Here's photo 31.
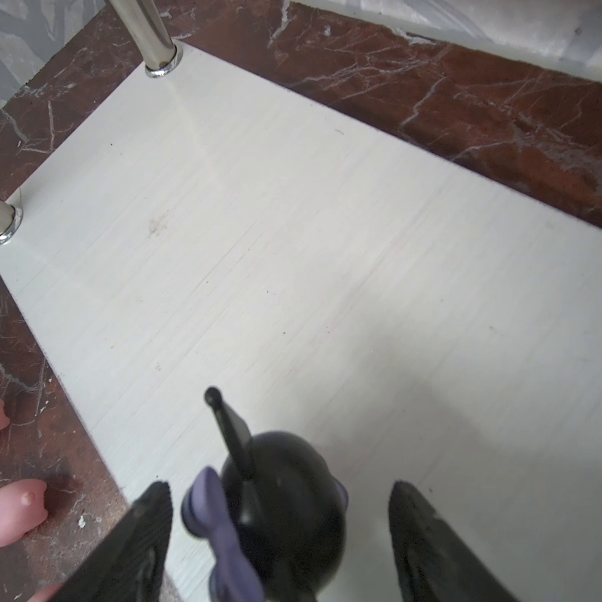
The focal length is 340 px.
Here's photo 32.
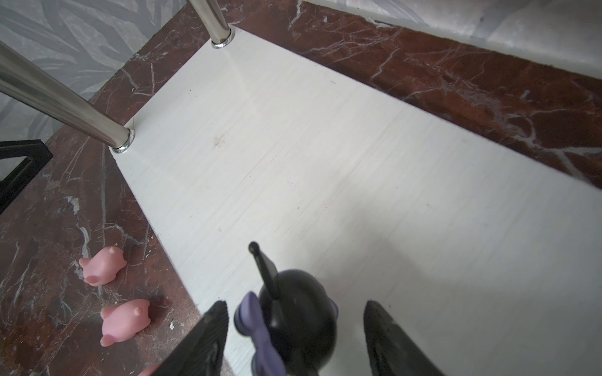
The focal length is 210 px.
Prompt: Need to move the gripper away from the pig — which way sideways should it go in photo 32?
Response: right

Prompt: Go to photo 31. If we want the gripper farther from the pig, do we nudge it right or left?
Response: right

